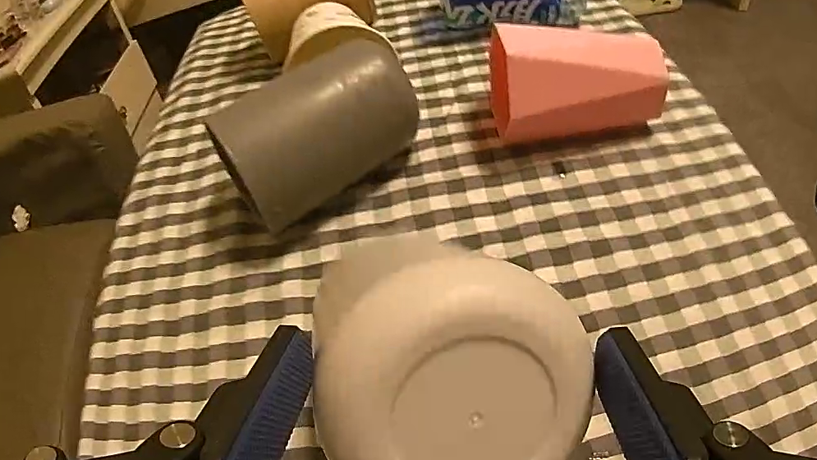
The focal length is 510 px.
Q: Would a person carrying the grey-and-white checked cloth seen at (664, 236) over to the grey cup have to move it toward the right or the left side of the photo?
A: left
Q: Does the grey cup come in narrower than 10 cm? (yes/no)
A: yes
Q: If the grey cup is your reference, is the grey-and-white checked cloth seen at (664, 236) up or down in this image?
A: down
